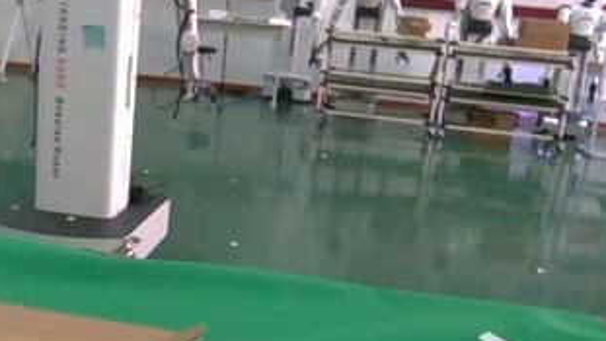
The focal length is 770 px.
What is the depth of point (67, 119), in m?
2.592
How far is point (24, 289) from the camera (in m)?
0.739
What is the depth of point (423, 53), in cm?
595.6
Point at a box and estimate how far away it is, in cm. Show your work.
Location: (536, 32)
Opposite edges: (519, 32), (567, 36)
Size in pixels = √((567 − 519)² + (36 − 32)²) = 48 px
Real size ≈ 34.9 cm
Distance from the camera = focal length × real size / size in pixels = 770 × 34.9 / 48 = 559.9 cm
